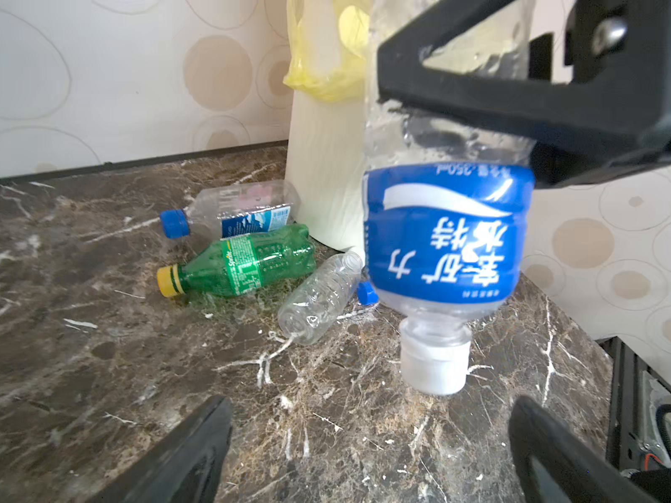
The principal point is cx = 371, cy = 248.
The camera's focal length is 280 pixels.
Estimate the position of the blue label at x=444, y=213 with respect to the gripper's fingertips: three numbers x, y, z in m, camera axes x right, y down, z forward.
(0.026, -0.063, 0.001)
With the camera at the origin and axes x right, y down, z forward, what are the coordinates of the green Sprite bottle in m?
(-0.135, 0.012, 0.301)
